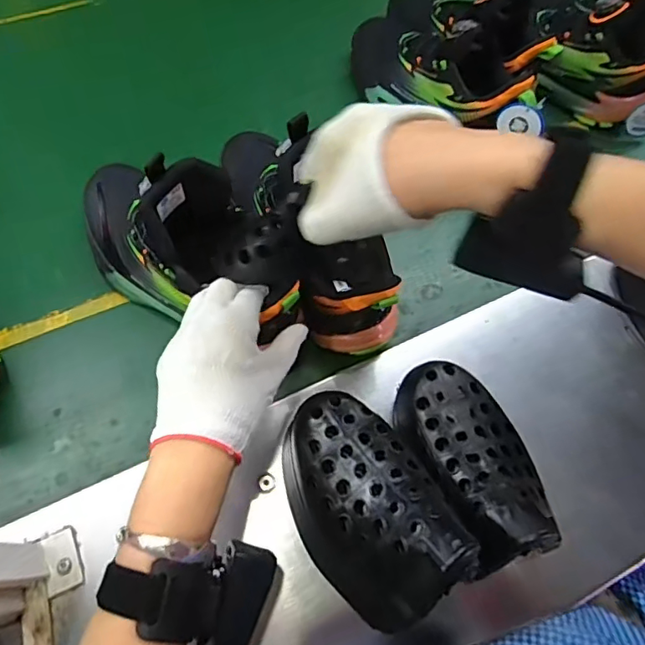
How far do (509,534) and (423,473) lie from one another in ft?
0.20

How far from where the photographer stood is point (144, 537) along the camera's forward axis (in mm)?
286

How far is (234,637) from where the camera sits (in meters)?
0.32

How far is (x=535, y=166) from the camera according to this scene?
23.4 cm

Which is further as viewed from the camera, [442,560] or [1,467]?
[1,467]

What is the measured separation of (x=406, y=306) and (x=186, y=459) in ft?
0.99

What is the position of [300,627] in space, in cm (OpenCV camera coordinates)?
(-1.6, 21.6, 38.9)

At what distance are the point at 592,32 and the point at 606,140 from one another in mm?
138

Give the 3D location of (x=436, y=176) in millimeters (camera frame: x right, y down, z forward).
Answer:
(56, -73, 255)

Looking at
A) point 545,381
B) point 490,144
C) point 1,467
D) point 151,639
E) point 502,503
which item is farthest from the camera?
point 545,381

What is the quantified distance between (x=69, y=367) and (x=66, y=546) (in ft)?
0.52

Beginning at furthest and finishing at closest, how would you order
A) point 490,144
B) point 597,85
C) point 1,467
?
point 597,85 > point 1,467 > point 490,144

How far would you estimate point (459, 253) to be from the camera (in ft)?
1.03

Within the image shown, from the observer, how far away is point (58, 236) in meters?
0.55

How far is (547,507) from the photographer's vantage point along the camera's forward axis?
39.3cm

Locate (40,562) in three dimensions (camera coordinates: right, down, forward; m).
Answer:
(-0.207, 0.175, 0.387)

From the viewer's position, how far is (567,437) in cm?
48.4

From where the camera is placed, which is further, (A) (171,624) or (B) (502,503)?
(B) (502,503)

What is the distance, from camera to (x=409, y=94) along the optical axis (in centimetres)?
59.7

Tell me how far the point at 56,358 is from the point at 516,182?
17.04 inches

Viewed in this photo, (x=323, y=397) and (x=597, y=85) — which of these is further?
(x=597, y=85)

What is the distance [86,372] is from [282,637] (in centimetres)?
27.7

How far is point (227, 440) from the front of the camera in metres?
0.31
